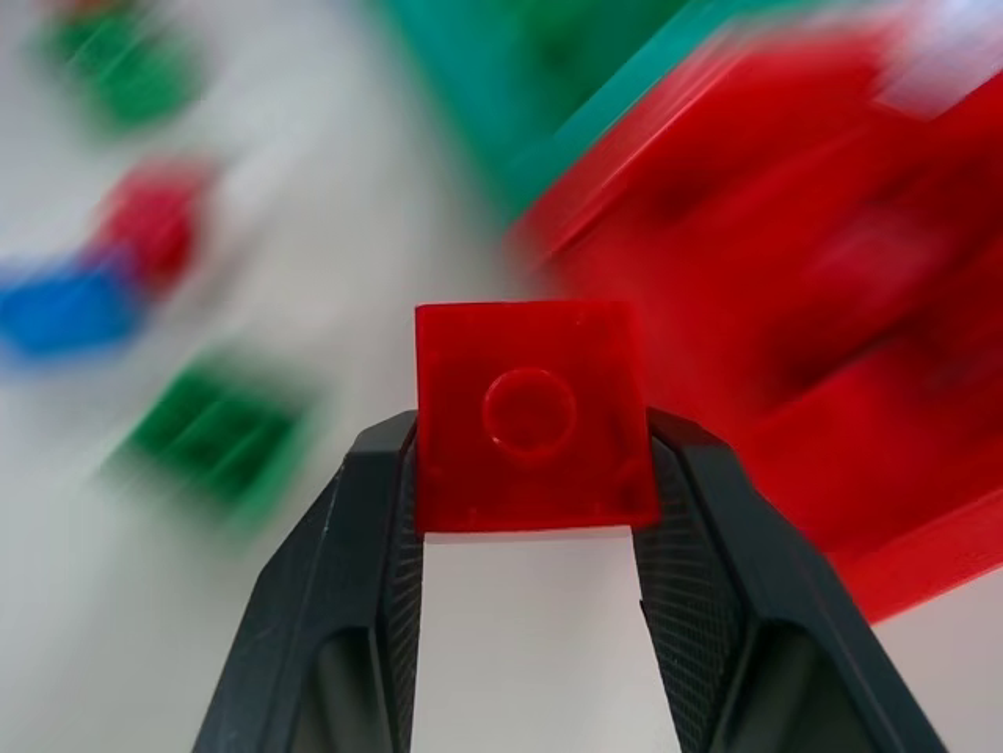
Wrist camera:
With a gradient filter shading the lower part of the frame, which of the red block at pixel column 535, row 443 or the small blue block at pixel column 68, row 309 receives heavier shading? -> the red block
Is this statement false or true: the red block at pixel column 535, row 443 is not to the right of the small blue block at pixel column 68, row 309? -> false
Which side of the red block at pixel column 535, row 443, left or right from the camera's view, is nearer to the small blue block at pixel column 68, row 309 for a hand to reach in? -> left
